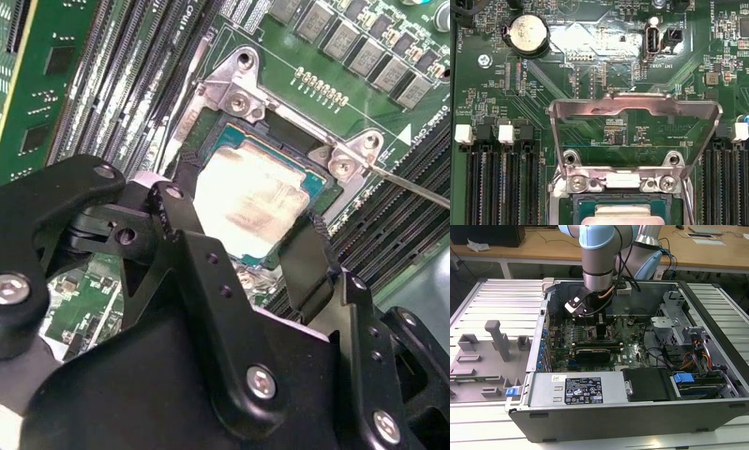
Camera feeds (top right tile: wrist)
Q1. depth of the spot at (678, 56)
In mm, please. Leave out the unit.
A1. 171

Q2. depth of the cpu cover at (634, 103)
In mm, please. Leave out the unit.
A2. 165

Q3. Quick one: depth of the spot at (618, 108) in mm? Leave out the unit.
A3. 170

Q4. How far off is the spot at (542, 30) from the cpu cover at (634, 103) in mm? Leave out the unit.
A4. 62

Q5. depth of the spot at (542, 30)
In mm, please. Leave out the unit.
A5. 165

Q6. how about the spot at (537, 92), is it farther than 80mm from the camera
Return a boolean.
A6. true

